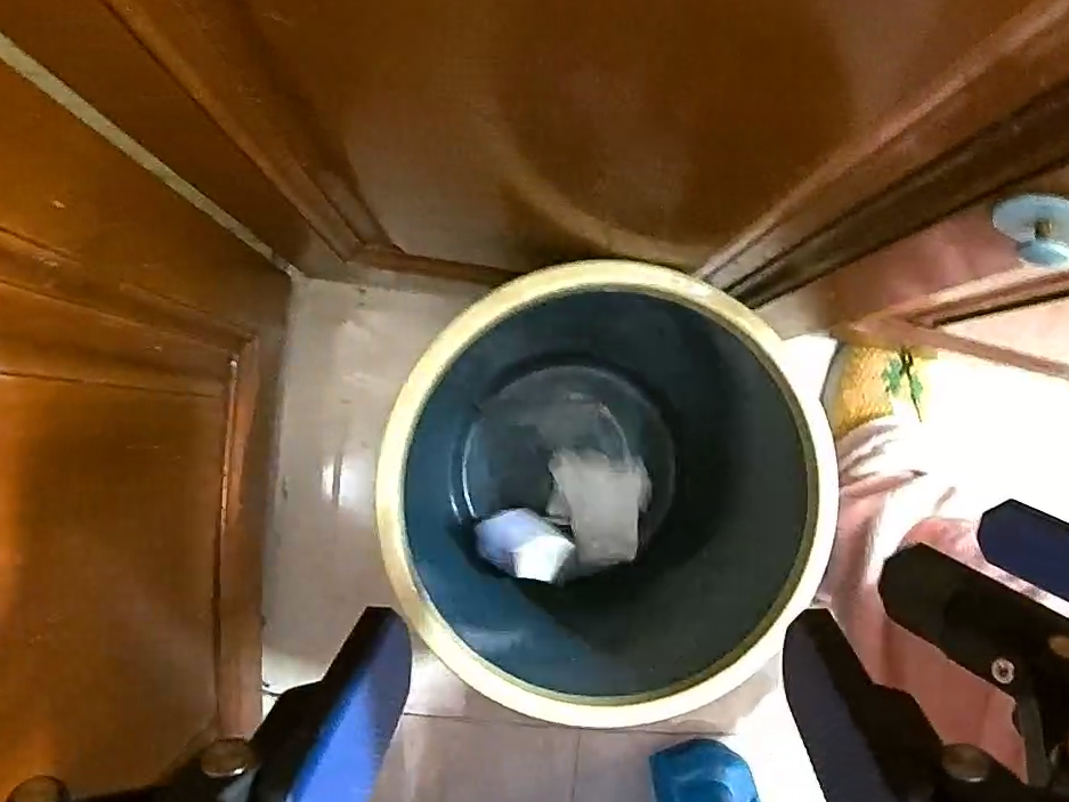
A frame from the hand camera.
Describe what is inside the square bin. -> The bin is round, not square, and it holds a couple of pale, crumpled scraps.
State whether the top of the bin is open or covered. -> Open
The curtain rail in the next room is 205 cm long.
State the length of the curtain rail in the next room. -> 205 cm
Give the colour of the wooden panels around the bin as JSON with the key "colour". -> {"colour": "brown"}
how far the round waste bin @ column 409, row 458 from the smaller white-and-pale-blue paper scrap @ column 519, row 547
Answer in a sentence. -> As the crow flies, the round waste bin @ column 409, row 458 to the smaller white-and-pale-blue paper scrap @ column 519, row 547 is 17.9 centimeters.
